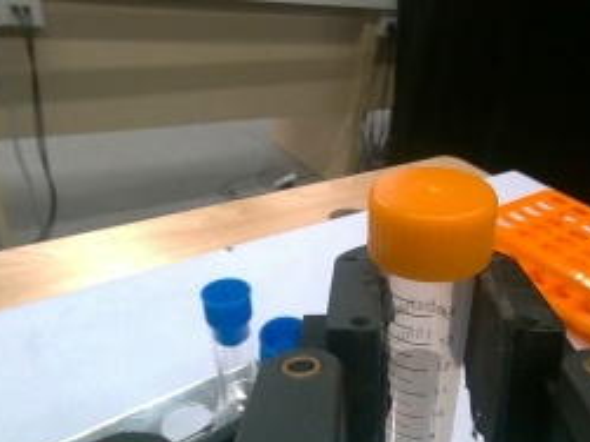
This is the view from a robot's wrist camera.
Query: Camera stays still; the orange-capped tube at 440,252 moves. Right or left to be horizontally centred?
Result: left
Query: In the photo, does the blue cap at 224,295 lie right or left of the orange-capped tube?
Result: left
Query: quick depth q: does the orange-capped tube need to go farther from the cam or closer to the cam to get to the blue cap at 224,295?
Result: farther
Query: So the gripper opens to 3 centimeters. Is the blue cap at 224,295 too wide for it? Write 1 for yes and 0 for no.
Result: 0
